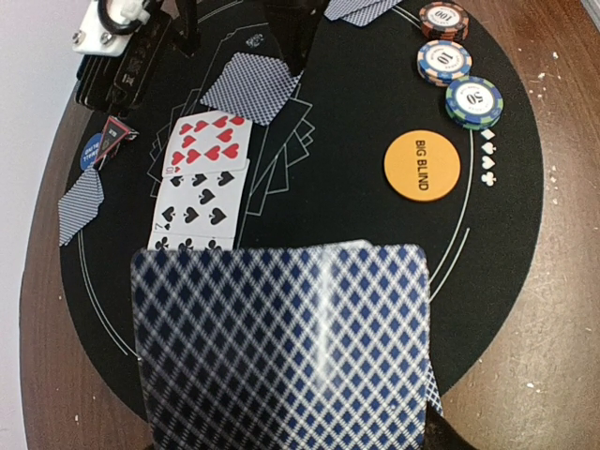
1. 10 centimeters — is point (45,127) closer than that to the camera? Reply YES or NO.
NO
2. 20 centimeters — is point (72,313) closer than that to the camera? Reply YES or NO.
NO
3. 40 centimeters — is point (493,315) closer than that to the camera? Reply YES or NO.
YES
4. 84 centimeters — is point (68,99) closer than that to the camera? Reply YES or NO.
YES
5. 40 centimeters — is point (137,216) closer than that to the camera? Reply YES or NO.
YES
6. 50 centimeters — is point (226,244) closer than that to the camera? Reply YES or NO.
YES
